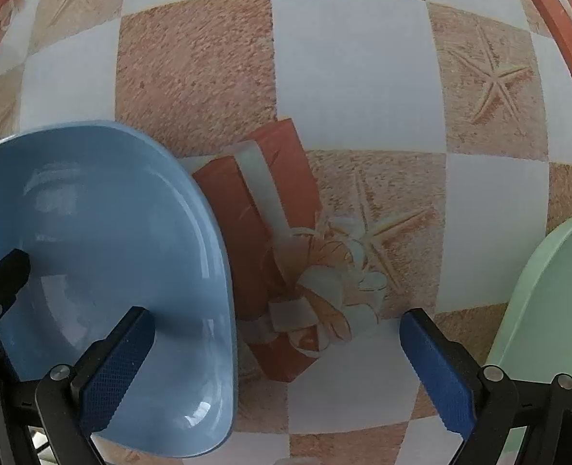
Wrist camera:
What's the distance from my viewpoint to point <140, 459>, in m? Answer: 0.162 m.
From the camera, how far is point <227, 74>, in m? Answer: 0.113 m.
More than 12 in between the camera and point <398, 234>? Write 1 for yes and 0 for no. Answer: 0
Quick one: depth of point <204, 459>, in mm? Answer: 157 mm.
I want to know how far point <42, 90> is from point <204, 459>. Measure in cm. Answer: 25.2 cm.
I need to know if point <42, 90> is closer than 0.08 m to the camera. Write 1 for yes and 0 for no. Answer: 0
